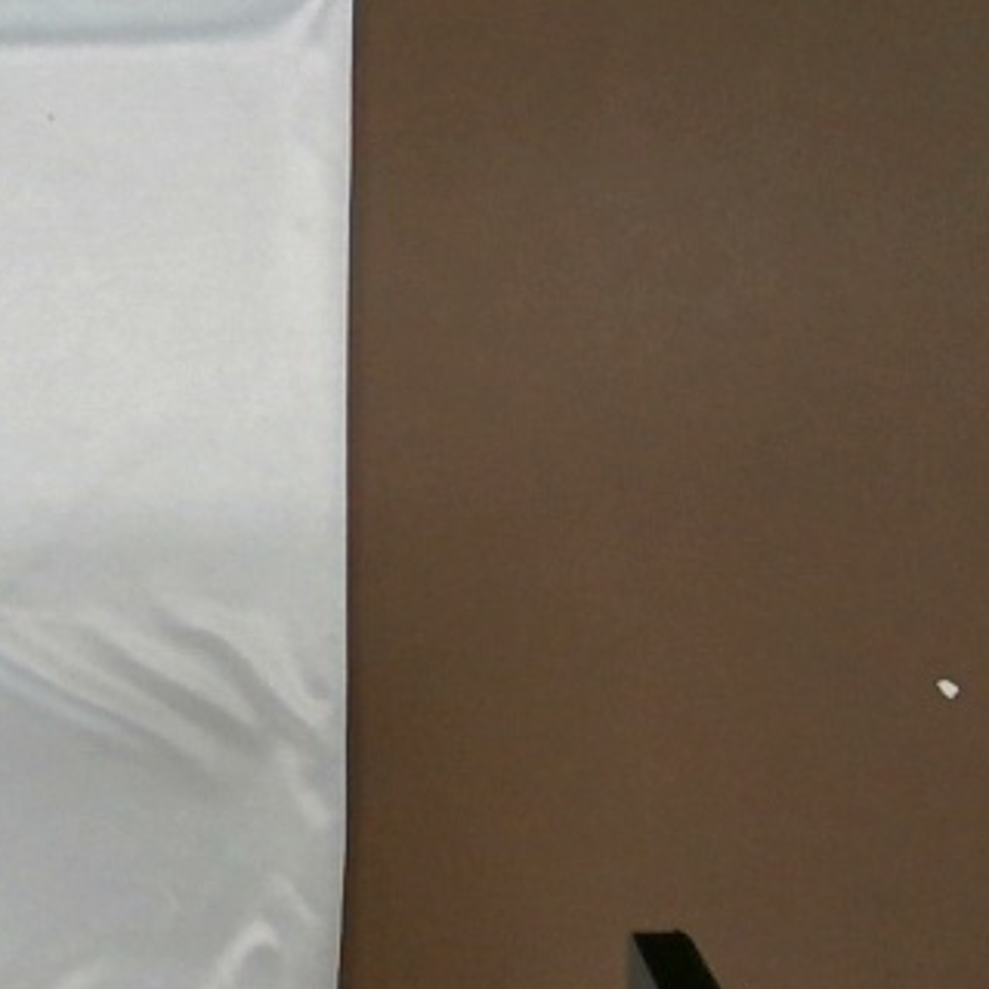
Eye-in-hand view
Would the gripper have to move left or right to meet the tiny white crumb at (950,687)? right
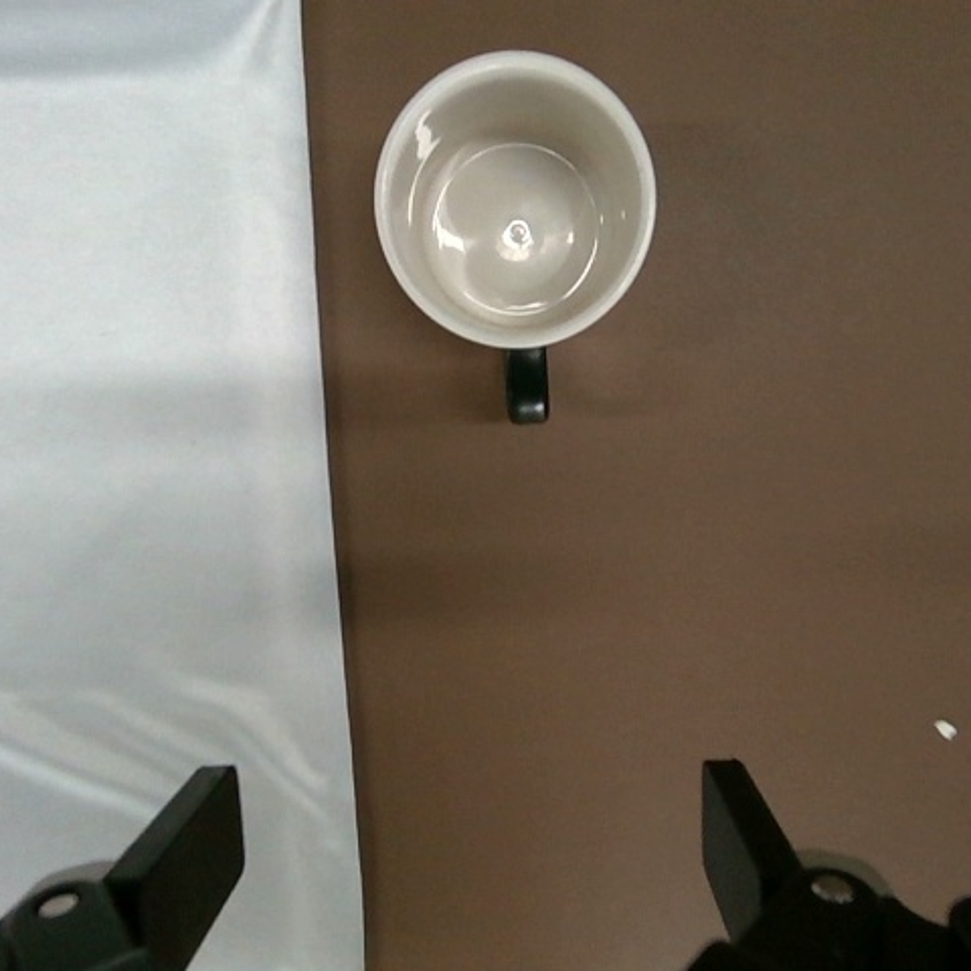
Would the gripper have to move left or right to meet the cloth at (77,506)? left
